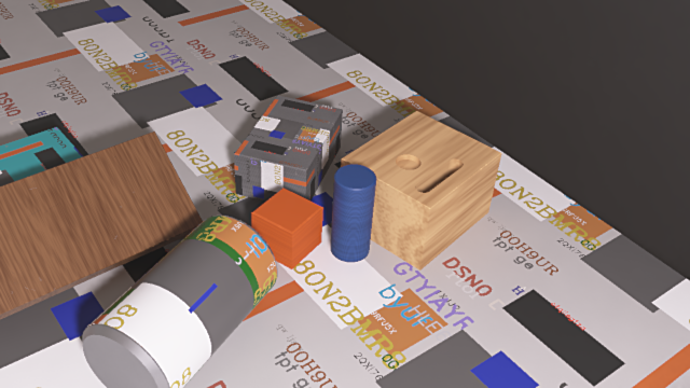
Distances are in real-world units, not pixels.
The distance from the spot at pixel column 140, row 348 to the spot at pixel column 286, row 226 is 15.4 centimetres.
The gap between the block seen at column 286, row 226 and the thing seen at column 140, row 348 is 3.1 centimetres.
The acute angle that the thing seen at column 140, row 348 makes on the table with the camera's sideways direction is 61°.
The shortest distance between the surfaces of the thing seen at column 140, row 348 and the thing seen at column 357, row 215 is 6.1 centimetres.
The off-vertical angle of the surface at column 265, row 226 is 1°.
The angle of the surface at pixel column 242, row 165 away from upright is 0°.
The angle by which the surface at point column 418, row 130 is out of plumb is 90°.
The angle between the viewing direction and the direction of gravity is 51°.
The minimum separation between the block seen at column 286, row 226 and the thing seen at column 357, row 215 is 0.7 centimetres.
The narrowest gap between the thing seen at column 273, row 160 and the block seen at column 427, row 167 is 2.7 centimetres.
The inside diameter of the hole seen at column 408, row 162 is 1.9 centimetres.
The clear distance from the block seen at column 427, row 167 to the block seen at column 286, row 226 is 3.0 centimetres.
